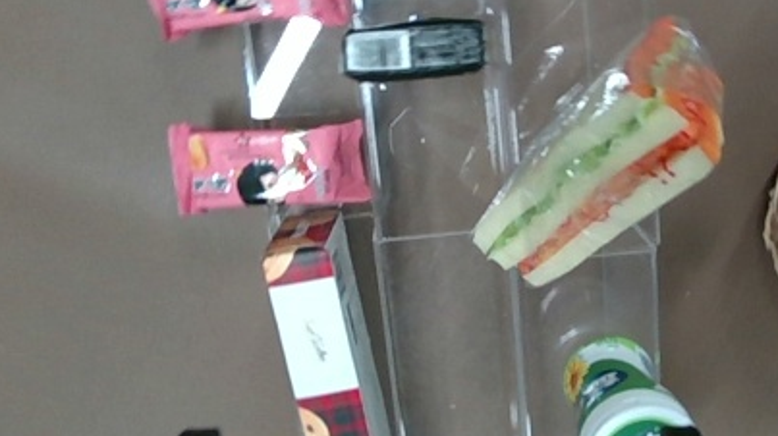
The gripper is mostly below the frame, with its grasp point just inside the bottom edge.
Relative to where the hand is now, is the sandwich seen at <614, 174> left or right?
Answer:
right
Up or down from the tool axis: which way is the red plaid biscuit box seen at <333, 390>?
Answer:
down
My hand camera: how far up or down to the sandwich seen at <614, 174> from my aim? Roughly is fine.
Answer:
35 mm up
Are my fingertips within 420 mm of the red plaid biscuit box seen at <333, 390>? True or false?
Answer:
true
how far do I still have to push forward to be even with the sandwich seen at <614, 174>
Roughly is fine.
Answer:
about 158 mm
